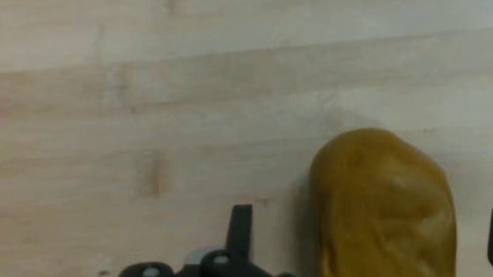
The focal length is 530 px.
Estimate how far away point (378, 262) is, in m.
0.20
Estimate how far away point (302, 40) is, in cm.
27.4
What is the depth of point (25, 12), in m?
0.29
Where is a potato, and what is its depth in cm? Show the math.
Position in the image: (382, 197)
Edges: (317, 220), (454, 213)
Size in the image = √((454 − 317)² + (220 − 213)²) = 137 px
Actual size ≈ 5.3 cm
Depth = focal length × actual size ÷ size in the image = 530 × 5.3 ÷ 137 = 20.5 cm
